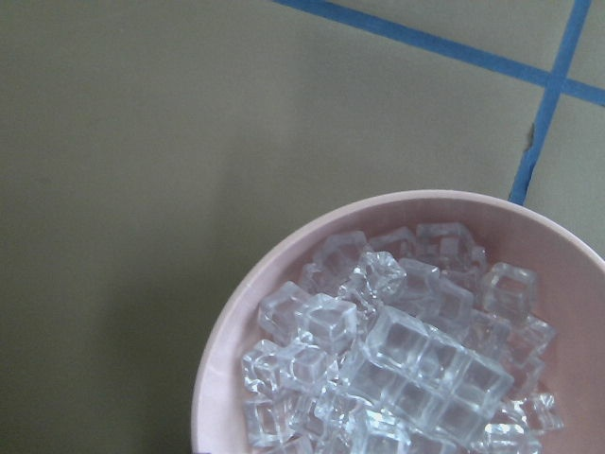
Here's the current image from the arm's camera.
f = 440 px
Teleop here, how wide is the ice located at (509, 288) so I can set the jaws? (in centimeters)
2.9cm.
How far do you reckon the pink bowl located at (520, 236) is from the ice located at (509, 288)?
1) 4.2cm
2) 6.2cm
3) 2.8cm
1
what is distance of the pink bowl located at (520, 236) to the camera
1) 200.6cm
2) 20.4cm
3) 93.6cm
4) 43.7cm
2
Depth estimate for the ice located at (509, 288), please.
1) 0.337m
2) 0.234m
2
